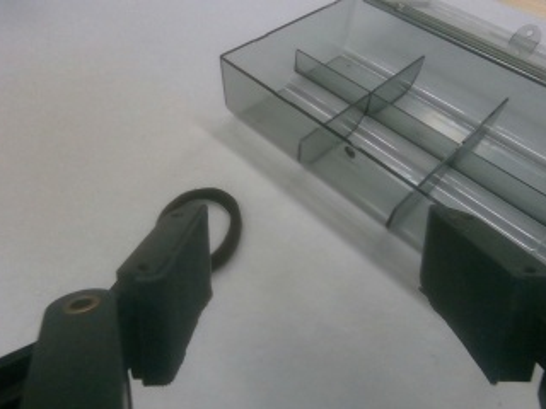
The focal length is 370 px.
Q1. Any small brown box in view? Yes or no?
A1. No.

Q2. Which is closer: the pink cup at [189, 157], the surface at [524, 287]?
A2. I can't find the pink cup in this picture.

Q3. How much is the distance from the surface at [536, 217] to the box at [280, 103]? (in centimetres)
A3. About 14.4 centimetres.

